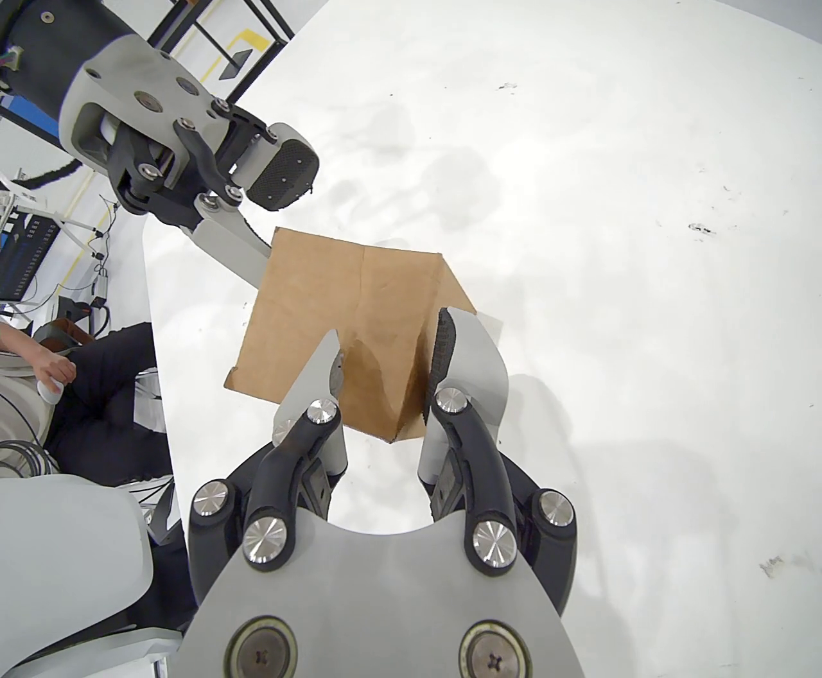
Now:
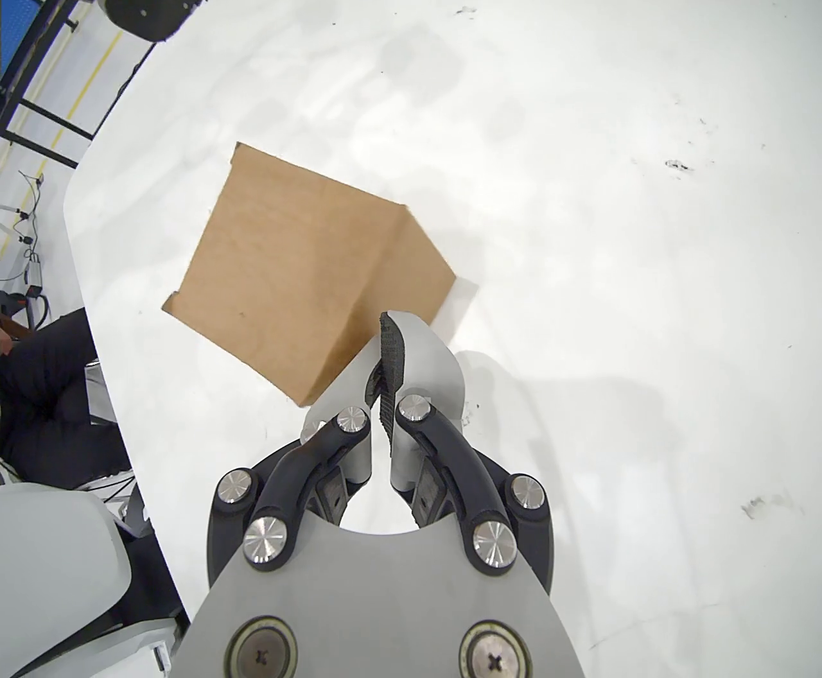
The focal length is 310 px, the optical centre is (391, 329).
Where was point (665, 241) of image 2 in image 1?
[687, 298]
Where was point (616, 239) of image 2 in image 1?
[639, 294]
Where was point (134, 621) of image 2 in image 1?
[146, 625]
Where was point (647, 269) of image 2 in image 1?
[668, 323]
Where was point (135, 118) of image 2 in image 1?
hidden
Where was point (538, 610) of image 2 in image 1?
on the gripper
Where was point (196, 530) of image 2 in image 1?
hidden
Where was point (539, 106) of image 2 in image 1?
[570, 171]
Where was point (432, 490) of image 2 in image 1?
on the gripper
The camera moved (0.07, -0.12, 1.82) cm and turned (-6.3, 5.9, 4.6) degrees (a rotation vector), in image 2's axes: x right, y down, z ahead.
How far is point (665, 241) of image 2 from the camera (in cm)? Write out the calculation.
Same point in image 1: (687, 298)
Lens distortion: too large to triangulate
Depth ≈ 13.8 cm
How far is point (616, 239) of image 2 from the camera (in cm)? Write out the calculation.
Same point in image 1: (639, 294)
Lens distortion: too large to triangulate
Depth ≈ 14.7 cm
